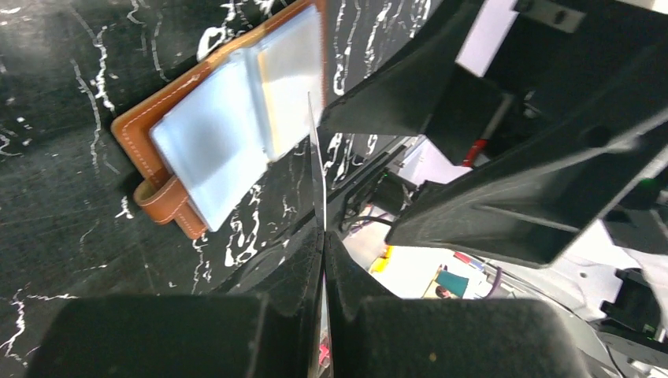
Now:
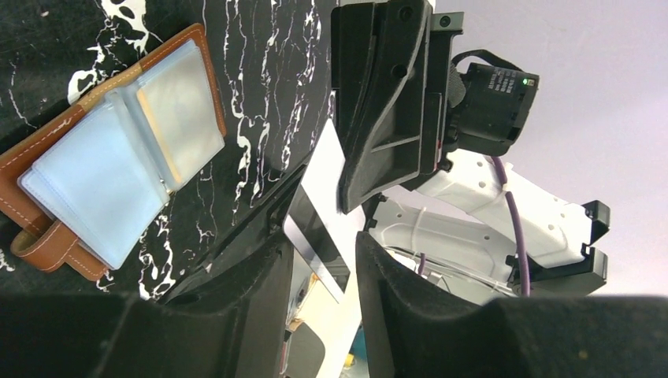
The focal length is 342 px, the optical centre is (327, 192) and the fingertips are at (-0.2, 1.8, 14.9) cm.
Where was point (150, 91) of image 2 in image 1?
[270, 55]
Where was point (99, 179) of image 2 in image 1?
[213, 140]
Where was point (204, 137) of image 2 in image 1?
[306, 110]
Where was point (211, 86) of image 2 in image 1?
[322, 57]
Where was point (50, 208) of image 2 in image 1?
[170, 162]
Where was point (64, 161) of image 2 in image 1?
[188, 117]
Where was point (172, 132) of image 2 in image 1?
[281, 101]
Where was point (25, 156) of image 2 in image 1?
[158, 107]
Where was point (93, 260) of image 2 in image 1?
[196, 219]
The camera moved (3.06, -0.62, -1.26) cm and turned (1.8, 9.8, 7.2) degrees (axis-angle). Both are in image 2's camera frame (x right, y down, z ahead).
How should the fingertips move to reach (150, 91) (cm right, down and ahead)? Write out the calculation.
In image 1: (270, 55)
Lens distortion: small
With the camera's turn undone = (270, 55) rotated by (-1.8, -9.8, -7.2) degrees = (192, 73)
Shift in x = 192 − 150 = 42 px
Pixels from centre = 192 − 327 = -135 px
Depth = (focal length × move right − pixels from centre × move ahead) ÷ shift = (342 × 3.06 − (-135) × (-1.26)) ÷ 42 = (1046.52 − 170.1) ÷ 42 = 876.42 ÷ 42 = 20.9 cm
Right of the camera ≈ -10.9 cm
Down from the camera ≈ -6.3 cm
Offset = (right, down, depth) − fingertips = (-10.9, -6.3, 20.9) − (-0.2, 1.8, 14.9) = (-10.7, -8.1, 6.0) cm
Between the fingers? no
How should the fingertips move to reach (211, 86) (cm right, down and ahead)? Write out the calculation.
In image 1: (322, 57)
Lens distortion: small
With the camera's turn undone = (322, 57) rotated by (-1.8, -9.8, -7.2) degrees = (247, 72)
Shift in x = 247 − 211 = 36 px
Pixels from centre = 247 − 327 = -80 px
Depth = (focal length × move right − pixels from centre × move ahead) ÷ shift = (342 × 3.06 − (-80) × (-1.26)) ÷ 36 = (1046.52 − 100.8) ÷ 36 = 945.72 ÷ 36 = 26.3 cm
Right of the camera = (x − centre x) × depth ÷ focal length = (211 − 327) × 26.3 ÷ 342 = -8.9 cm
Down from the camera = (y − centre y) × depth ÷ focal length = (86 − 192) × 26.3 ÷ 342 = -8.2 cm
Offset = (right, down, depth) − fingertips = (-8.9, -8.2, 26.3) − (-0.2, 1.8, 14.9) = (-8.7, -10.0, 11.4) cm
Between the fingers? no
